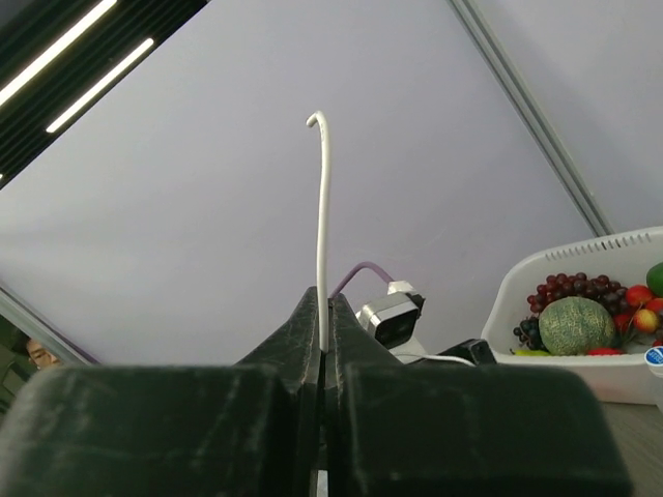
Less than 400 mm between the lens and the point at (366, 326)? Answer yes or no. yes
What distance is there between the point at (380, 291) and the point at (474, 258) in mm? roughly 226 mm
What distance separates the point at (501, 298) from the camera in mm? roughly 830 mm
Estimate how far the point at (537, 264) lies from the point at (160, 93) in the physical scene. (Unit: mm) roughly 811 mm
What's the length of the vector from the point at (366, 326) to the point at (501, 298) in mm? roughly 603 mm
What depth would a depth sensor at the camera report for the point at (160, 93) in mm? roughly 731 mm
